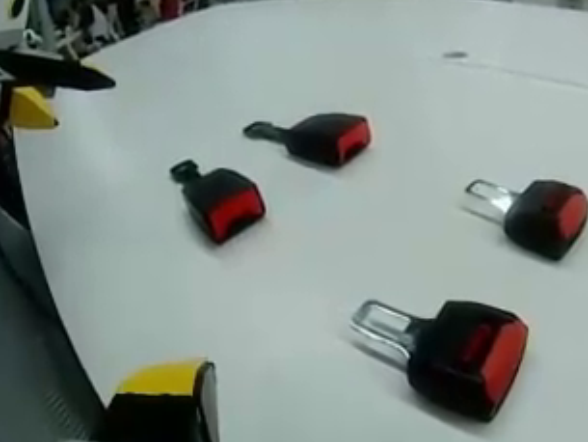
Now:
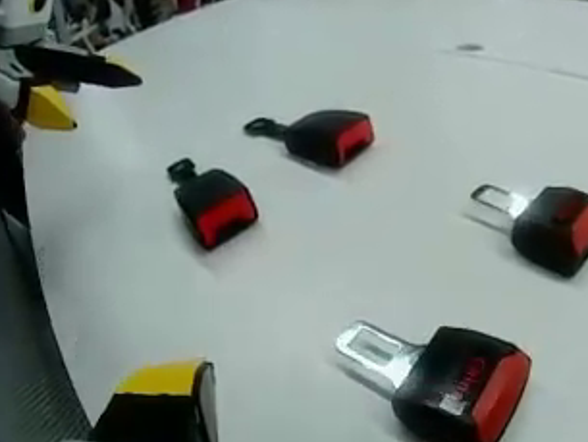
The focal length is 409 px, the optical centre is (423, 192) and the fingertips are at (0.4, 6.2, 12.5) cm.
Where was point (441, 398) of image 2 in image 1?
[451, 362]
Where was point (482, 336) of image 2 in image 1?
[485, 307]
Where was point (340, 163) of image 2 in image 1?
[340, 162]
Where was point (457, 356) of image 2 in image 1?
[464, 325]
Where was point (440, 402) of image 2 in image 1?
[450, 365]
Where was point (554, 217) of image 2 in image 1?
[542, 206]
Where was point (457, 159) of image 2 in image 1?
[449, 158]
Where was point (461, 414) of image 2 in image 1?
[471, 373]
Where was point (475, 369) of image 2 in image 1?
[481, 334]
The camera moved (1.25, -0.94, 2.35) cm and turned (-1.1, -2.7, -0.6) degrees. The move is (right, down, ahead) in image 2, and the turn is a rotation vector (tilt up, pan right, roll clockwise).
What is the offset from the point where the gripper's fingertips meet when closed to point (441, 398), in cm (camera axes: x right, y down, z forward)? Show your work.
Match in image 1: (451, 362)
Lens distortion: too large to triangulate
Depth ≈ 14.5 cm
Right of the camera ≈ 0.7 cm
Down from the camera ≈ 8.0 cm
From the fingertips = (right, down, depth) - fingertips = (0.7, 8.0, 14.5) - (0.4, 6.2, 12.5) = (0.3, 1.8, 2.0) cm
Between the fingers? no
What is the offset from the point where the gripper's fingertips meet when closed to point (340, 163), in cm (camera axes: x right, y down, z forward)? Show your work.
Match in image 1: (340, 162)
Lens distortion: small
With the camera's turn undone = (340, 162) rotated by (1.1, 2.7, 0.6) degrees = (360, 154)
Shift in x = 360 - 340 = 20 px
Pixels from centre = 360 - 423 = -63 px
Depth = (focal length * move right - pixels from centre * move ahead) / shift = (409 * 1.25 - (-63) * 2.35) / 20 = (511.25 - (-148.05)) / 20 = 659.3 / 20 = 33.0 cm
Right of the camera = (x - centre x) * depth / focal length = (340 - 423) * 33.0 / 409 = -6.7 cm
Down from the camera = (y - centre y) * depth / focal length = (163 - 192) * 33.0 / 409 = -2.3 cm
From the fingertips = (right, down, depth) - fingertips = (-6.7, -2.3, 33.0) - (0.4, 6.2, 12.5) = (-7.1, -8.5, 20.5) cm
Between the fingers? no
